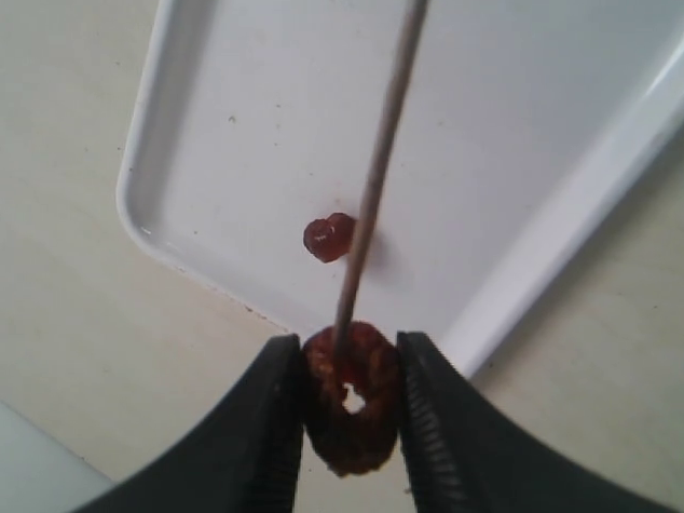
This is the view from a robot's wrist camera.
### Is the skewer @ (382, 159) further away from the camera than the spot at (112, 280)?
no

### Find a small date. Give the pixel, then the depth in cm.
(328, 238), 22.6 cm

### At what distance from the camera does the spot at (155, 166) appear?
about 25.6 cm

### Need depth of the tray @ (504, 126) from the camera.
about 20.2 cm

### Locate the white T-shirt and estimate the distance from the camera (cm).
not found

